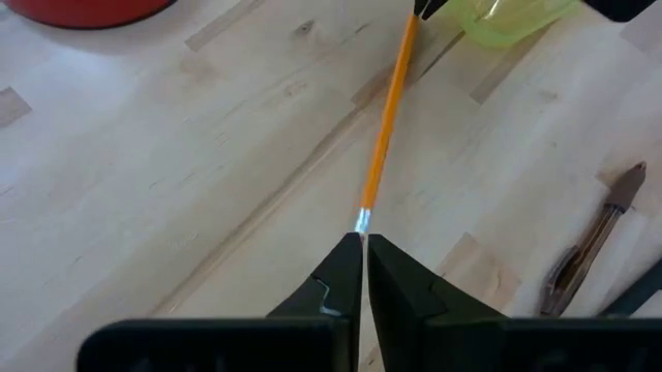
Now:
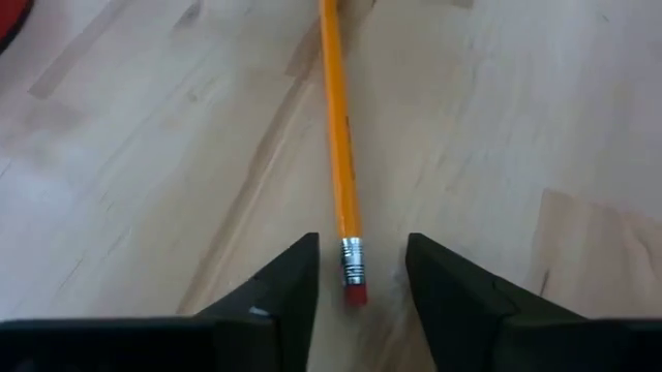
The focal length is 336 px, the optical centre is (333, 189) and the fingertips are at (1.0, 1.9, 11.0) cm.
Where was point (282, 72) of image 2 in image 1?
[349, 98]
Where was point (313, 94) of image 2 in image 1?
[364, 121]
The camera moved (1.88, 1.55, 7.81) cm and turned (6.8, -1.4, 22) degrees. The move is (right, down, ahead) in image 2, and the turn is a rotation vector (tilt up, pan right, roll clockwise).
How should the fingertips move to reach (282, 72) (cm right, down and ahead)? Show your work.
Match in image 1: (349, 98)
Lens distortion: small
Corrected for the turn = (349, 98) rotated by (-6.8, 1.4, -22) degrees = (330, 138)
Disparity in y = 138 − 72 = 66 px
Pixels from centre = 138 − 189 = -51 px
Depth = (focal length × move down − pixels from centre × move ahead) / disparity = (336 × 1.55 − (-51) × 7.81) / 66 = (520.8 − (-398.31)) / 66 = 919.11 / 66 = 13.9 cm
Right of the camera = (x − centre x) × depth / focal length = (282 − 333) × 13.9 / 336 = -2.1 cm
Down from the camera = (y − centre y) × depth / focal length = (72 − 189) × 13.9 / 336 = -4.8 cm
Offset = (right, down, depth) − fingertips = (-2.1, -4.8, 13.9) − (1.0, 1.9, 11.0) = (-3.1, -6.7, 2.9) cm
Is that point where the fingertips would close? no
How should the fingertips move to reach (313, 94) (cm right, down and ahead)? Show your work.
Match in image 1: (364, 121)
Lens distortion: small
Corrected for the turn = (364, 121) rotated by (-6.8, 1.4, -22) degrees = (352, 153)
Disparity in y = 153 − 94 = 59 px
Pixels from centre = 153 − 189 = -36 px
Depth = (focal length × move down − pixels from centre × move ahead) / disparity = (336 × 1.55 − (-36) × 7.81) / 59 = (520.8 − (-281.16)) / 59 = 801.96 / 59 = 13.6 cm
Right of the camera = (x − centre x) × depth / focal length = (313 − 333) × 13.6 / 336 = -0.8 cm
Down from the camera = (y − centre y) × depth / focal length = (94 − 189) × 13.6 / 336 = -3.8 cm
Offset = (right, down, depth) − fingertips = (-0.8, -3.8, 13.6) − (1.0, 1.9, 11.0) = (-1.8, -5.7, 2.6) cm
Is that point where the fingertips would close? no
